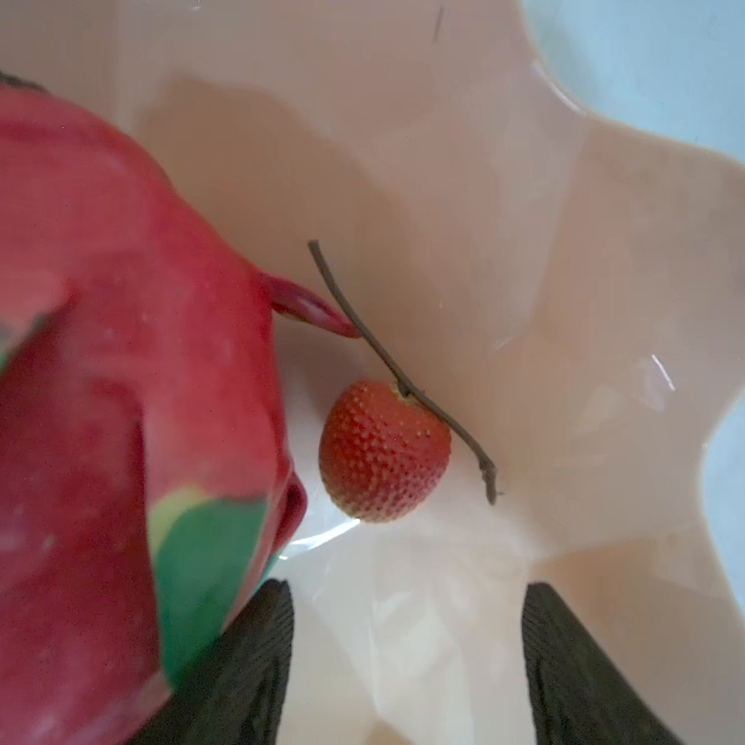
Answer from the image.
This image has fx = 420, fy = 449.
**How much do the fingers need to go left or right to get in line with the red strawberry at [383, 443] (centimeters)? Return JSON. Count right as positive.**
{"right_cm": -0.7}

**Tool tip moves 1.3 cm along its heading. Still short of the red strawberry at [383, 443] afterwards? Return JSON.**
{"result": true}

